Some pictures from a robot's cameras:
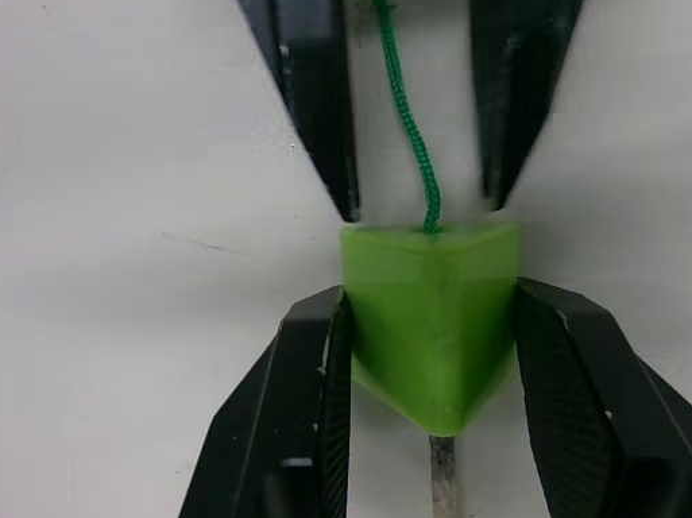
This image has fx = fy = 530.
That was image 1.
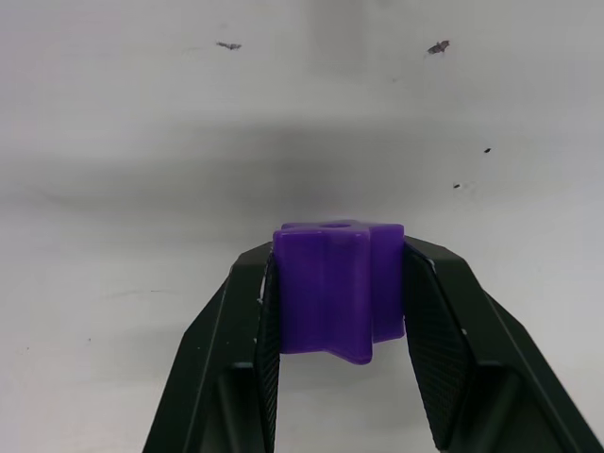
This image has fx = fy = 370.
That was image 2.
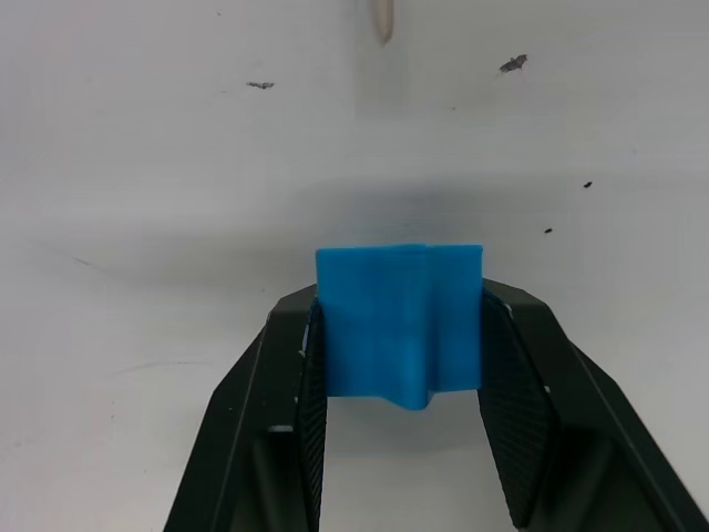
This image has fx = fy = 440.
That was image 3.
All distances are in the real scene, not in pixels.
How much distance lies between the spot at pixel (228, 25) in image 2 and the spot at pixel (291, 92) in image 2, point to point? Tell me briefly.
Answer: About 23 mm, straight-line.
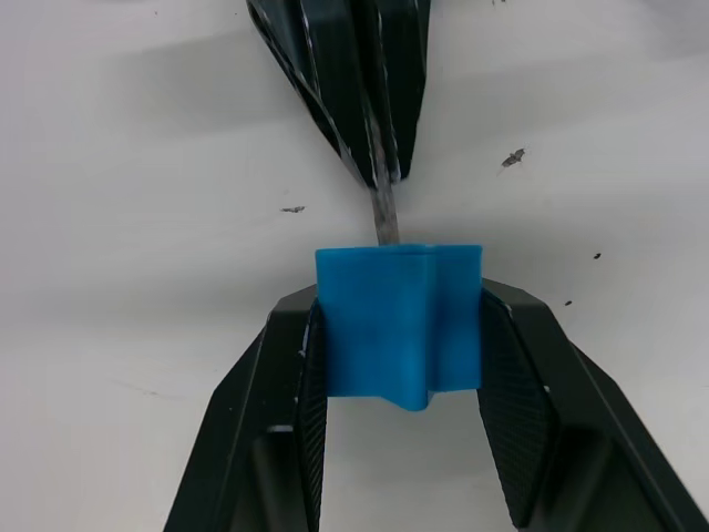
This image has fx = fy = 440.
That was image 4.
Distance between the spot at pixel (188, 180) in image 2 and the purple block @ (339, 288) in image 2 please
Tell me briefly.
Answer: Best guess: 48 mm.
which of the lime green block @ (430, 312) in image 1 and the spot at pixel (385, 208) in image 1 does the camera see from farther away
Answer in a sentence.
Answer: The spot at pixel (385, 208) in image 1, it's more distant.
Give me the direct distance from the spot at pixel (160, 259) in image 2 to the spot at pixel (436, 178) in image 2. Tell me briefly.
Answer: Straight line: 81 mm.
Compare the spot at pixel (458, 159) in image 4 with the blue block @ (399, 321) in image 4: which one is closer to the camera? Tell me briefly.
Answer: Should be the blue block @ (399, 321) in image 4.
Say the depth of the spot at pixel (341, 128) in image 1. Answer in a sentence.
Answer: It's roughly 87 mm from the lens.
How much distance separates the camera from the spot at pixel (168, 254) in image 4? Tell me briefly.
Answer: Looks like 109 mm.
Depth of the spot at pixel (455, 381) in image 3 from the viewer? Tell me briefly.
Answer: 83 mm or so.
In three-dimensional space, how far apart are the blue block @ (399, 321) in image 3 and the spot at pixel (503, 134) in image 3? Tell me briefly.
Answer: Best guess: 53 mm.
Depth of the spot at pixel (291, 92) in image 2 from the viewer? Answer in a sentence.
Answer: It's about 100 mm away.
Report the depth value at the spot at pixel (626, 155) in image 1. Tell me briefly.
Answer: 93 mm.
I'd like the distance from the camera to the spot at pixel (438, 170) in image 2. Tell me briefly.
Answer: 109 mm or so.
